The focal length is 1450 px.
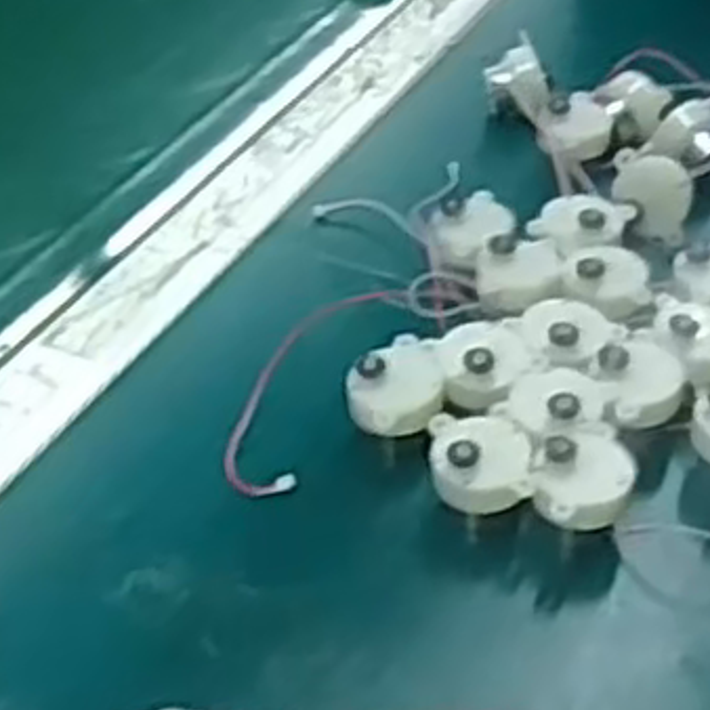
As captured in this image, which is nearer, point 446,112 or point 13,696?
point 13,696

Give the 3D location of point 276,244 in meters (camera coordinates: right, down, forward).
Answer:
(-0.032, -0.046, 0.598)

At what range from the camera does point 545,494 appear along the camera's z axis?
0.452 metres

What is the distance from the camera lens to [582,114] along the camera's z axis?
61.6 centimetres

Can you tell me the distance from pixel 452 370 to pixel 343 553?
7.2 centimetres

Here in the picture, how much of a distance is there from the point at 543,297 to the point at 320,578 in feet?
0.464

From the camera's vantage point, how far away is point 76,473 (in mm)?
497

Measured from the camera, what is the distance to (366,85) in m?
0.690

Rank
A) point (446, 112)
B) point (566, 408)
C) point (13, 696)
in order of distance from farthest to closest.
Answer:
point (446, 112) → point (566, 408) → point (13, 696)

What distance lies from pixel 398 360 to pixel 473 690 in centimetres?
11.7

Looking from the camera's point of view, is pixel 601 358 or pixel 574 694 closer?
pixel 574 694

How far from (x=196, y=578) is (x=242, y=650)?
1.24 inches

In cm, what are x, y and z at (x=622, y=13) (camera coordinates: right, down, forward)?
(15.9, -20.2, 84.5)

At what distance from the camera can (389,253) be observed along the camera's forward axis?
23.46 inches

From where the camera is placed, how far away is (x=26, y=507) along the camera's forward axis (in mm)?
485

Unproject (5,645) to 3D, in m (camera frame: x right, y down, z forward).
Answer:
(-0.104, 0.087, 0.440)

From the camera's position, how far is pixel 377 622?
0.454 metres

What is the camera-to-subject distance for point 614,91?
63.4 cm

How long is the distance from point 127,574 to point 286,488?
60mm

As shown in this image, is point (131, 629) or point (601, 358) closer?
point (131, 629)

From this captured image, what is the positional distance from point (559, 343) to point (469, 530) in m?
0.073

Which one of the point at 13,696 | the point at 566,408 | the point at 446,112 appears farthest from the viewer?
the point at 446,112

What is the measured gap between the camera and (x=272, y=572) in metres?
0.466
